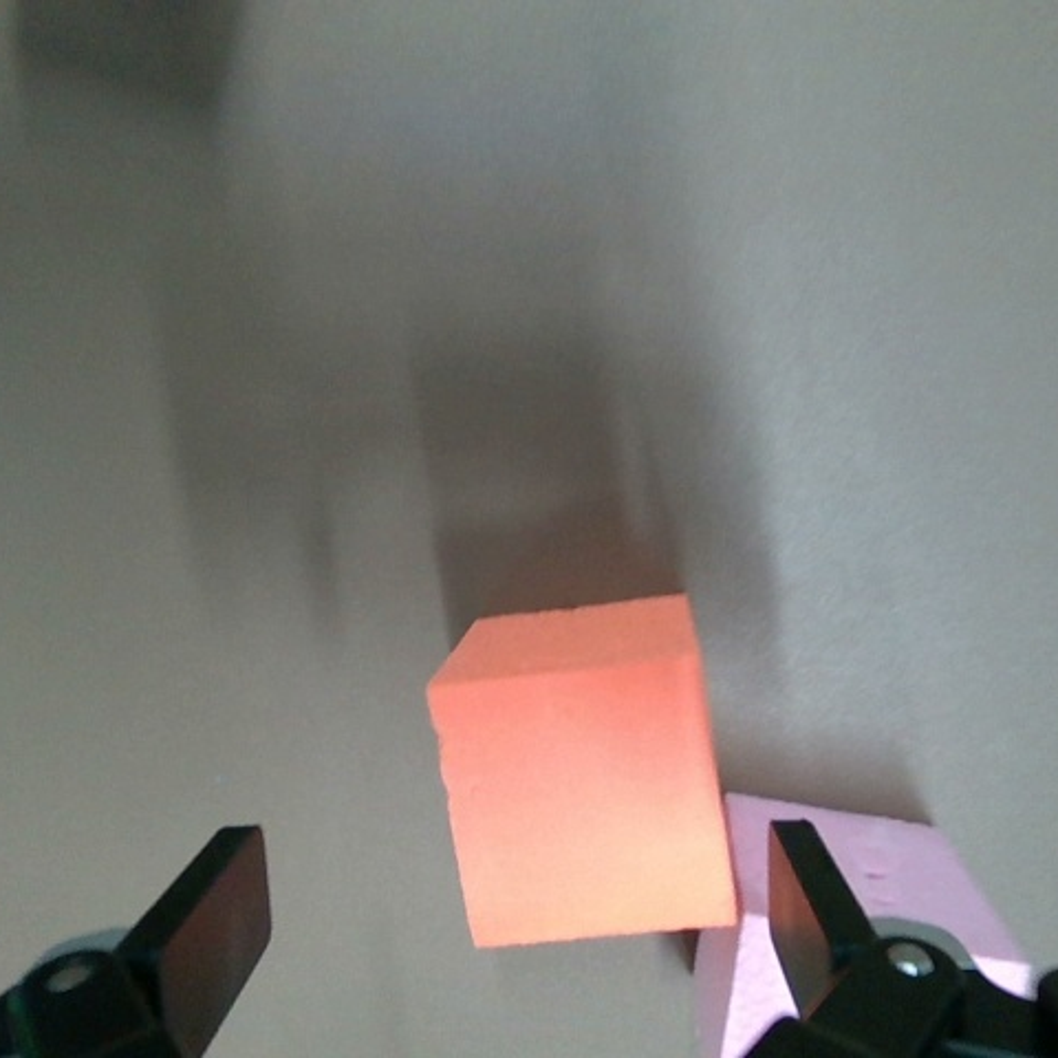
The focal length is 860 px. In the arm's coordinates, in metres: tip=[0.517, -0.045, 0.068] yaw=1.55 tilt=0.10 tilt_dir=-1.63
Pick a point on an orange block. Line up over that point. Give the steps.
Orange block: pixel (576, 774)
Where the gripper would land: (531, 807)
Error right in the image ≈ 0.009 m
Error up in the image ≈ 0.007 m
Image right, in the arm's axes = (cos(yaw), sin(yaw)) = (cos(1.55), sin(1.55)) = (0.021, 1.000)
Image up, in the arm's axes = (-sin(yaw), cos(yaw)) = (-1.000, 0.021)
Move = error right · image right + error up · image up = 0.009 · (0.021, 1.000) + 0.007 · (-1.000, 0.021) = (-0.007, 0.009) m
Target = tip + move = (0.517, -0.045) + (-0.007, 0.009) = (0.510, -0.036) m
Length of the move = √((-0.007)² + 0.009²) = 0.011 m
Lined up before moving (within 0.02 m)? 0.011 < 0.02, so yes
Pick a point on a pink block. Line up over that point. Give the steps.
Pink block: pixel (915, 878)
Where the gripper would land: (531, 807)
Error right in the image ≈ 0.087 m
Error up in the image ≈ -0.027 m
Image right, in the arm's axes = (cos(yaw), sin(yaw)) = (cos(1.55), sin(1.55)) = (0.021, 1.000)
Image up, in the arm's axes = (-sin(yaw), cos(yaw)) = (-1.000, 0.021)
Move = error right · image right + error up · image up = 0.087 · (0.021, 1.000) + (-0.027) · (-1.000, 0.021) = (0.029, 0.086) m
Target = tip + move = (0.517, -0.045) + (0.029, 0.086) = (0.546, 0.041) m
Length of the move = √(0.029² + 0.086²) = 0.091 m
Lined up before moving (within 0.02 m)? 0.091 ≥ 0.02, so no
